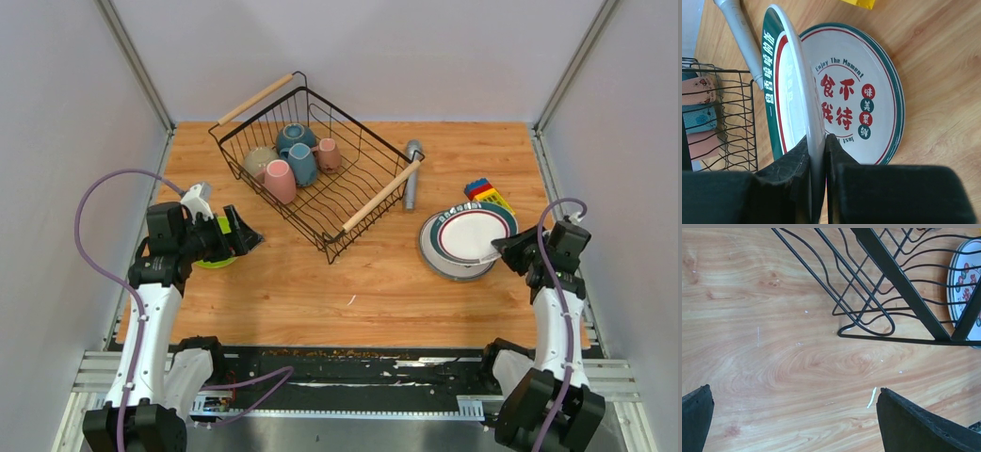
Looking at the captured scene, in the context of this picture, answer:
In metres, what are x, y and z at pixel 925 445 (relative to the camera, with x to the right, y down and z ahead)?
(0.031, 0.035, 0.096)

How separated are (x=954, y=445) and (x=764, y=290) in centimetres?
27.1

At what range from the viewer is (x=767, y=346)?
31.5 centimetres

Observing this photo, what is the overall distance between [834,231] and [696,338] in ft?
0.733

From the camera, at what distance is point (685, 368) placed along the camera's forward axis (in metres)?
0.258

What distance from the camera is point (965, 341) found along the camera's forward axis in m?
0.252

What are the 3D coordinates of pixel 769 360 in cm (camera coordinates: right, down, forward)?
(-7.0, 2.4, 31.6)

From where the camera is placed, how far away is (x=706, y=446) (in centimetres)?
26.8

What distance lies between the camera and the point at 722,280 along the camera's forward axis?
28.5 centimetres

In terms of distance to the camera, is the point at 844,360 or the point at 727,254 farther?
the point at 844,360

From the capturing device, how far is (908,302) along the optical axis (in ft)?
0.778

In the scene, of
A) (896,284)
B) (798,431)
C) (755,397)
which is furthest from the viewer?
(798,431)

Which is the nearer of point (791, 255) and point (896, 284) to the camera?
point (896, 284)

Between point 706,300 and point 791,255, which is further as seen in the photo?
point 791,255

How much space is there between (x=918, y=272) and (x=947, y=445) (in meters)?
0.445

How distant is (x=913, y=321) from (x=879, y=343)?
0.281 ft

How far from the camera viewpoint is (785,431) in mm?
326

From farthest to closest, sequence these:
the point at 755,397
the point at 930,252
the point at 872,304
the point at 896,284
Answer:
the point at 930,252 → the point at 872,304 → the point at 755,397 → the point at 896,284

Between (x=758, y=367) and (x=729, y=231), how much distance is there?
14.6 centimetres

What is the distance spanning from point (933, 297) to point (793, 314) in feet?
0.927

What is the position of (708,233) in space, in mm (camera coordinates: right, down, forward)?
(-123, -106, 278)

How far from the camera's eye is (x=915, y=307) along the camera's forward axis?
24.0 centimetres

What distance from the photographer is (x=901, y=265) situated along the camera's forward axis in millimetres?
459
